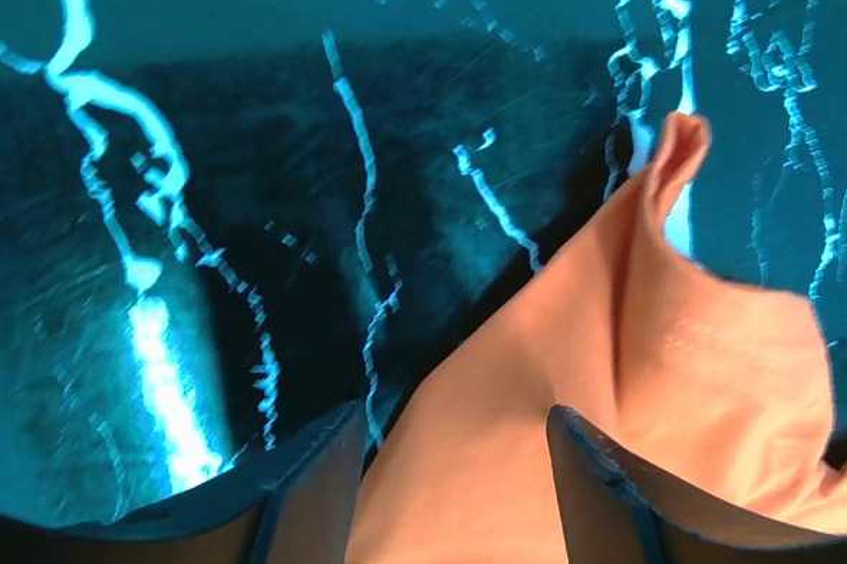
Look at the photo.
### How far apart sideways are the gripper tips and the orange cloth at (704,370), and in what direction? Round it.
right: 7 centimeters

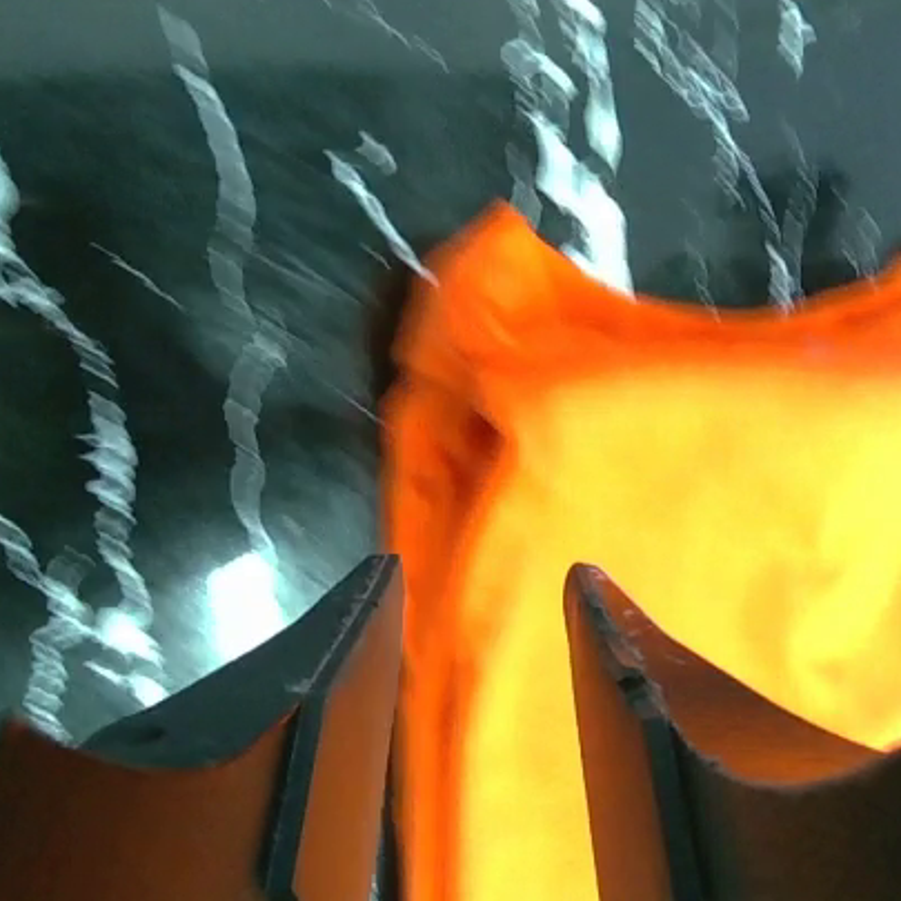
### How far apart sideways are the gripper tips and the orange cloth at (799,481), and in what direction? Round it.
right: 8 centimeters

